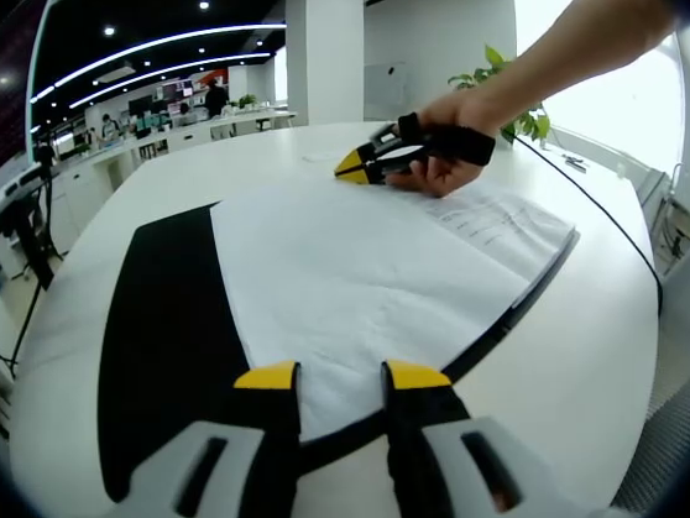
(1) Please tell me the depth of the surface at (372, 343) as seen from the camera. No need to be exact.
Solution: Approximately 14cm.
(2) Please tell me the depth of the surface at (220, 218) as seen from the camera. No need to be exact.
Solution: Approximately 27cm.
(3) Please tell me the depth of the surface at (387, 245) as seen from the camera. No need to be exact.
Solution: Approximately 21cm.
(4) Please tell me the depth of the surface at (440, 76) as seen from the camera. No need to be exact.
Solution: Approximately 228cm.
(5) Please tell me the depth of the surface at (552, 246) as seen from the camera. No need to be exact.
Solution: Approximately 19cm.
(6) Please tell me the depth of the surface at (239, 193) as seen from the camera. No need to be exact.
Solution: Approximately 33cm.
